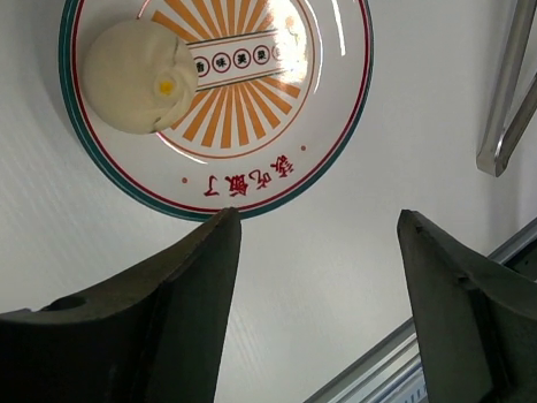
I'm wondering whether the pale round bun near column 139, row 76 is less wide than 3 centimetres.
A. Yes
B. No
B

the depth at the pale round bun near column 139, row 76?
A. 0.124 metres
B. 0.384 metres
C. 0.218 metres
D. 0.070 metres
C

